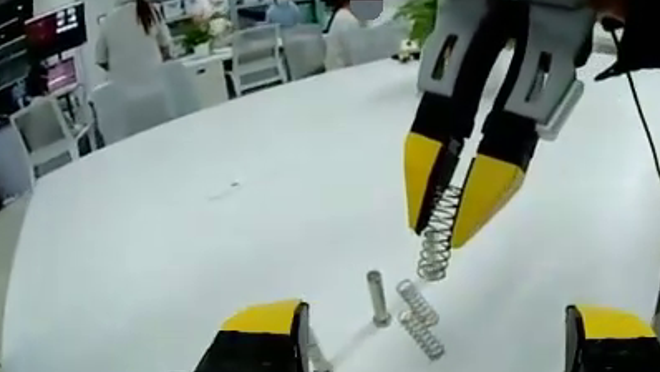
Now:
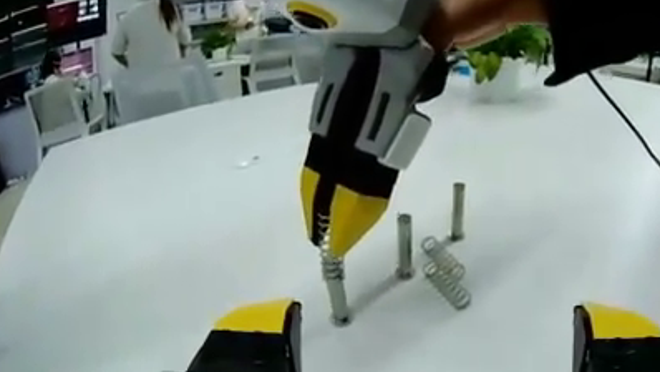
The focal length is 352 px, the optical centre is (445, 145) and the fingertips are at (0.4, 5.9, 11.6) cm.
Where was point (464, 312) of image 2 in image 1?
[439, 360]
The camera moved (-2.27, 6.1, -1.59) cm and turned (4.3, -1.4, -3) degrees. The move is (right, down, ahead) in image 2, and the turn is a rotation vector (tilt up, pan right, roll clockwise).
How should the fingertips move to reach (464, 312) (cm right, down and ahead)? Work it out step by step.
In image 1: (439, 360)
Lens distortion: too large to triangulate
Depth ≈ 24.6 cm
Right of the camera ≈ 1.4 cm
Down from the camera ≈ 12.6 cm
Offset = (right, down, depth) - fingertips = (1.4, 12.6, 24.6) - (0.4, 5.9, 11.6) = (1.0, 6.7, 13.0) cm
Between the fingers? no
